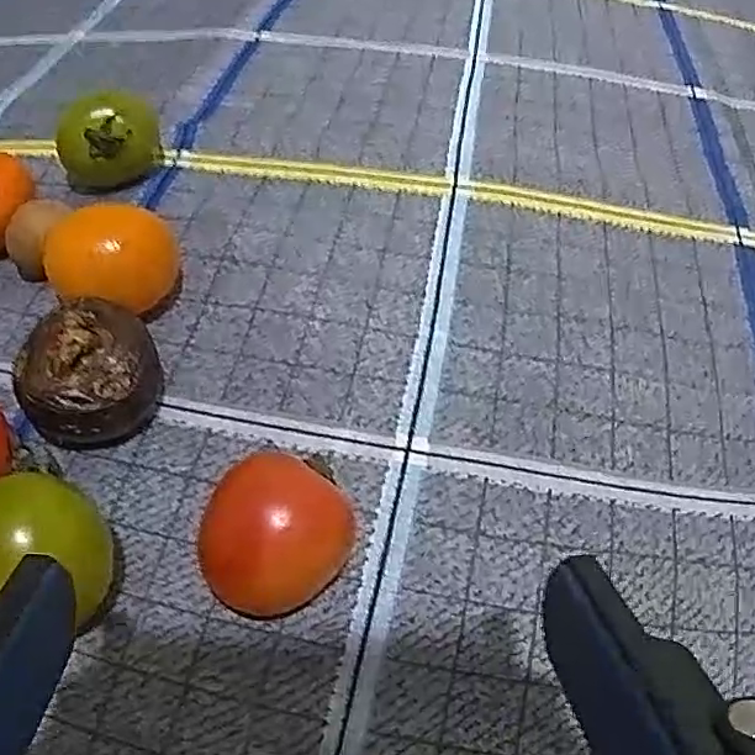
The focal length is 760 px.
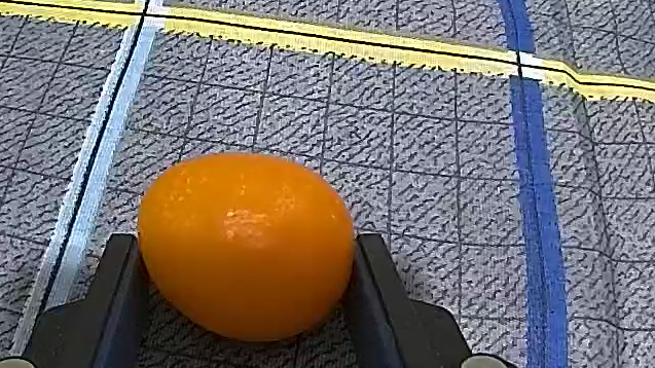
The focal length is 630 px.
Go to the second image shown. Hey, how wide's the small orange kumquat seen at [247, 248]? 0.037 m
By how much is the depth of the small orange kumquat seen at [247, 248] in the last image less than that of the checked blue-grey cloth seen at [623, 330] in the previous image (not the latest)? 0.111 m
